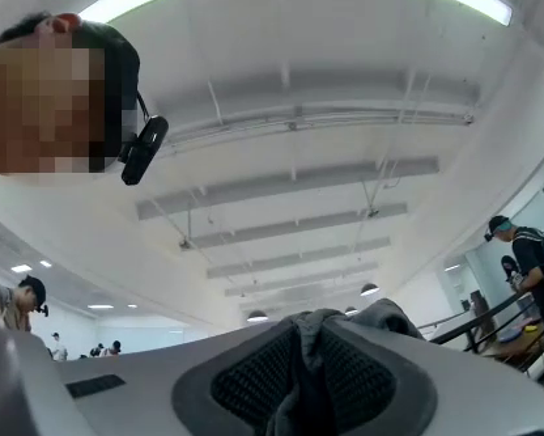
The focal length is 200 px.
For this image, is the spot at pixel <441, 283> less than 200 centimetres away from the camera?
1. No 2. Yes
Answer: 1.
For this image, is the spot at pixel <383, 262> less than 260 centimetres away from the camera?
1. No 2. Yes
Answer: 1.
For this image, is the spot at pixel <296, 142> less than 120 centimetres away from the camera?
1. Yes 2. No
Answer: 2.
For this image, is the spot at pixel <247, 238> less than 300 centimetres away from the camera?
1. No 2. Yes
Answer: 1.
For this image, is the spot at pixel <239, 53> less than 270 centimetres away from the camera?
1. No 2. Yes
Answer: 2.
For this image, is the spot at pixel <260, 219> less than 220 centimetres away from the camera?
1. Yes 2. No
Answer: 2.
